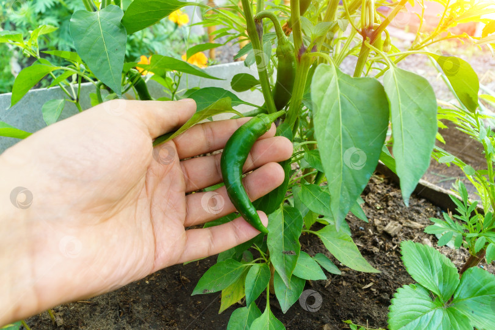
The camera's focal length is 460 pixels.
What's farther from the viewpoint: the green chili pepper at pixel <237, 162> or point <404, 151>? Tell me briefly.
That would be the green chili pepper at pixel <237, 162>.

How far away does point <352, 96> sit from the point where this was shot, in meters? Tell me briefly.
It's about 0.285 m away.

How far apart are the green chili pepper at pixel <237, 162> and point <352, 96> in real space, point to point, in meters? Tell me briefly.
That's roughly 0.128 m.

Report the depth value at point <228, 167>. (Unit: meters) Tell me briefly.
Point <228, 167> sits about 0.380 m away.

What depth does the camera see point <242, 144> at, in meters? Tell me briefly.
It's 0.377 m away.

